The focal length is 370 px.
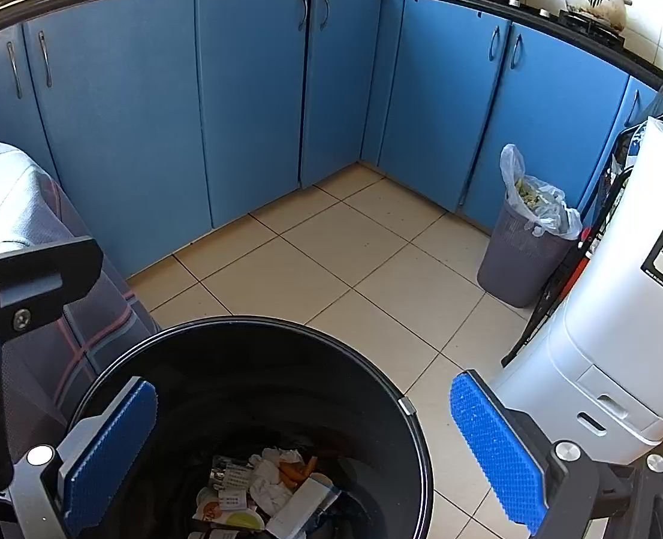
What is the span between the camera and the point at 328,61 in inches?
39.86

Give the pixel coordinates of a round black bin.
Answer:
(398,440)

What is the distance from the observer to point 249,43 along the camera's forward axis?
30.71 inches

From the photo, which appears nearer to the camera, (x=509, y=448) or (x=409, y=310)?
(x=509, y=448)

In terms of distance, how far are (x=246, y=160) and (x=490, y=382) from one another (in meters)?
0.89

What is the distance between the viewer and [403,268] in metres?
1.10

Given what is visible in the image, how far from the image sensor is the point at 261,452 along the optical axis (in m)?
0.37

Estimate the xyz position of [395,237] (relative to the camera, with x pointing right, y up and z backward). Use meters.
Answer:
(0.212, 0.107, -1.206)

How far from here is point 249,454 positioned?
37.3cm

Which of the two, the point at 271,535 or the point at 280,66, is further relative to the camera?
the point at 280,66

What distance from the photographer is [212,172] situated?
37.00 inches

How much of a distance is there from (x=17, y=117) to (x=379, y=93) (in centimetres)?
115.0

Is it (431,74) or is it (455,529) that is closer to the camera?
(455,529)

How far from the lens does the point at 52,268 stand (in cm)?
7.2

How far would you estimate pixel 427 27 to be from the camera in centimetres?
97.4

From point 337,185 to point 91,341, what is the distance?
1.20 m

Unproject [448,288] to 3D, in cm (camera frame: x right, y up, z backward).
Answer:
(35.2, -5.7, -106.6)

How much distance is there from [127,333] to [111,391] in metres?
0.10
